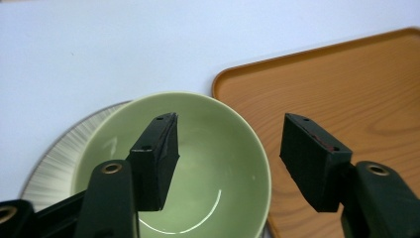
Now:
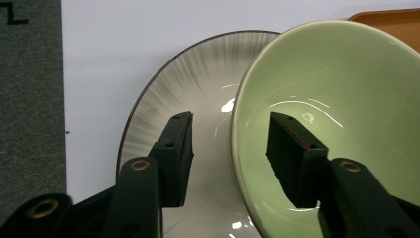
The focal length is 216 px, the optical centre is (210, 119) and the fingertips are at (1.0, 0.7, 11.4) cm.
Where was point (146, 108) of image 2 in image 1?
[41, 176]
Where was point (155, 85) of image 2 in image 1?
[49, 157]
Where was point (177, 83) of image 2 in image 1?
[73, 151]
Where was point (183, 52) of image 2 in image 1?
[74, 127]
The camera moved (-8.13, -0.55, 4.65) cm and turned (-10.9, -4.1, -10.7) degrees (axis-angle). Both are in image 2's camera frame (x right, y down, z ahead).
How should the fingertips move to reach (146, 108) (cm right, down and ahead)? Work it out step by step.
Same point in image 1: (41, 176)
Lens distortion: small
Without the rotation = (41, 176) rotated by (10.9, 4.1, 10.7) degrees = (64, 104)
Shift in x = 64 - 146 = -82 px
Pixels from centre = 64 - 210 = -146 px
Depth = (focal length · move right - pixels from centre · move ahead) / shift = (216 · (-8.13) - (-146) · 4.65) / (-82) = (-1756.08 - (-678.9)) / (-82) = -1077.18 / (-82) = 13.1 cm
Right of the camera = (x - centre x) · depth / focal length = (146 - 210) · 13.1 / 216 = -3.9 cm
Down from the camera = (y - centre y) · depth / focal length = (108 - 119) · 13.1 / 216 = -0.7 cm
Offset = (right, down, depth) - fingertips = (-3.9, -0.7, 13.1) - (1.0, 0.7, 11.4) = (-4.9, -1.4, 1.7) cm
Would closing now pinch that exact spot? no
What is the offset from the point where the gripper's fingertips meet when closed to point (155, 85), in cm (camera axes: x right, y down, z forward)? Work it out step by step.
Same point in image 1: (49, 157)
Lens distortion: small
Without the rotation = (49, 157) rotated by (10.9, 4.1, 10.7) degrees = (72, 87)
Shift in x = 72 - 155 = -83 px
Pixels from centre = 72 - 210 = -138 px
Depth = (focal length · move right - pixels from centre · move ahead) / shift = (216 · (-8.13) - (-138) · 4.65) / (-83) = (-1756.08 - (-641.7)) / (-83) = -1114.38 / (-83) = 13.4 cm
Right of the camera = (x - centre x) · depth / focal length = (155 - 210) · 13.4 / 216 = -3.4 cm
Down from the camera = (y - centre y) · depth / focal length = (85 - 119) · 13.4 / 216 = -2.1 cm
Offset = (right, down, depth) - fingertips = (-3.4, -2.1, 13.4) - (1.0, 0.7, 11.4) = (-4.4, -2.8, 2.0) cm
Would closing now pinch that exact spot? no
